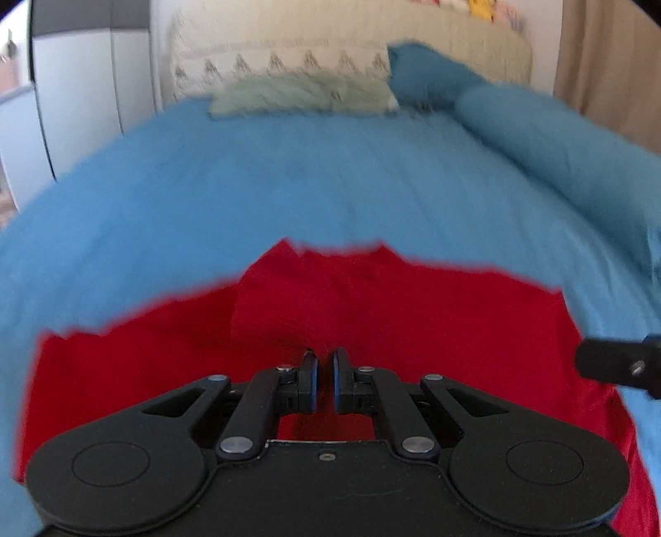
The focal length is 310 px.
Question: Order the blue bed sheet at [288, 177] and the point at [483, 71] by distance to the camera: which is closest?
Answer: the blue bed sheet at [288, 177]

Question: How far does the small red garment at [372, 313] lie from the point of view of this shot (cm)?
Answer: about 23.5 centimetres

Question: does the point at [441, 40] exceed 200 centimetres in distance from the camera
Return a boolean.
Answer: false

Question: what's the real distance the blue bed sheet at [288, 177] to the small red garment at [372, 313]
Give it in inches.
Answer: about 12.3 inches

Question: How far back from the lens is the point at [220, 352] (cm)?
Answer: about 20.3 centimetres

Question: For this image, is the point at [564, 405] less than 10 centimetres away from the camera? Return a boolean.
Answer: false

